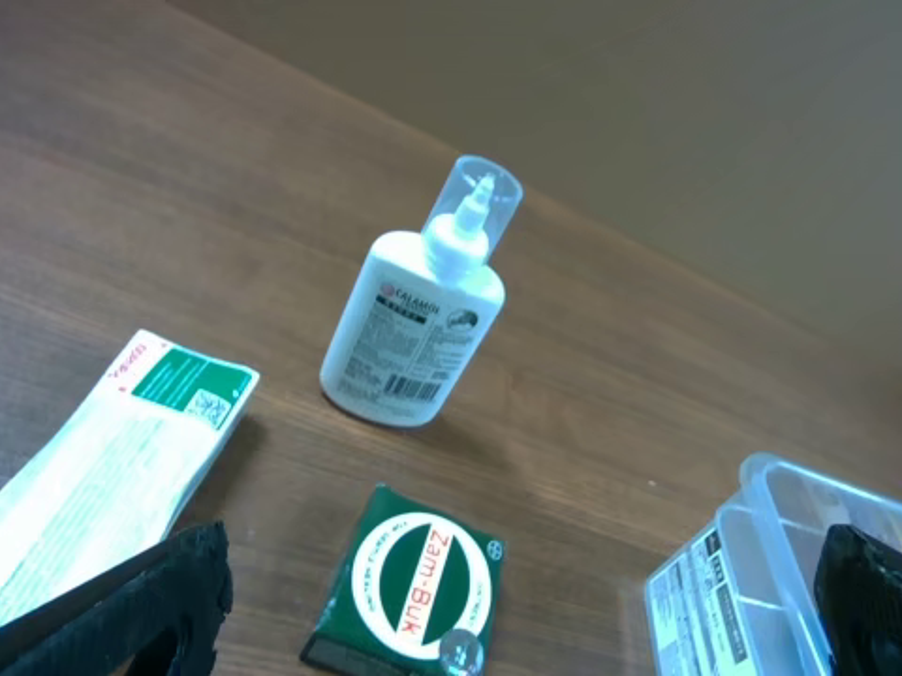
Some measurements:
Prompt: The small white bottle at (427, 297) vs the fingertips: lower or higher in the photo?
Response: In the photo, the small white bottle at (427, 297) appears higher than the fingertips.

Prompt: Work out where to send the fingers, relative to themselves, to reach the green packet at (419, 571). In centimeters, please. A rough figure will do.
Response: Travel 4 cm left, 11 cm down and 10 cm forward.

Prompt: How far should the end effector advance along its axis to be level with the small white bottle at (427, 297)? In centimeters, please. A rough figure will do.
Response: 17 cm forward.

